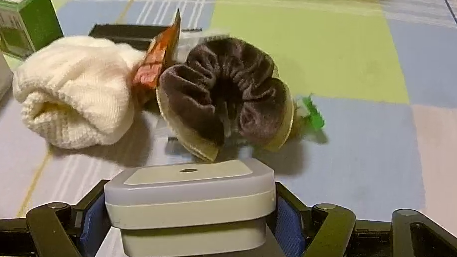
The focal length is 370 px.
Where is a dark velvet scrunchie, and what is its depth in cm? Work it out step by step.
Pixel: (231, 72)
Opposite edges: (161, 108), (285, 86)
Apparent size = √((285 − 161)² + (108 − 86)²) = 126 px
Actual size ≈ 5.9 cm
Depth = focal length × actual size / apparent size = 370 × 5.9 / 126 = 17.3 cm
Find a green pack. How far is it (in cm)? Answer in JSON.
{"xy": [10, 14], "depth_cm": 24.2}
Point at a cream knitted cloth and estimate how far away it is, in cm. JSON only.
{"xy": [73, 86], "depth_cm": 18.9}
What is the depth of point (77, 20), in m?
0.31
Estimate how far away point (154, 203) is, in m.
0.10
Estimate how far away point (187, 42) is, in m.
0.24
